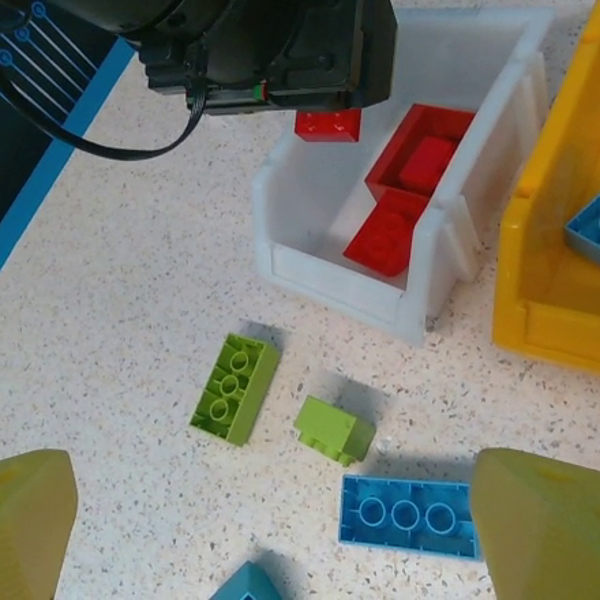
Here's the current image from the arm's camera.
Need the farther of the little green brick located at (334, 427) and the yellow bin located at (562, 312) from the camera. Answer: the little green brick
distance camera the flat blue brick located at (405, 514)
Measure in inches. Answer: roughly 9.9 in
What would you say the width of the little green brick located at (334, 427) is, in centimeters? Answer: roughly 2.7 cm
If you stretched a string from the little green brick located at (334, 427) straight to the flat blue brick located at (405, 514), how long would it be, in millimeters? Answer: roughly 52 mm
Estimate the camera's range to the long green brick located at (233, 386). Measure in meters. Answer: roughly 0.338 m
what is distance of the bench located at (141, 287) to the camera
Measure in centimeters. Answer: roughly 44.4 cm
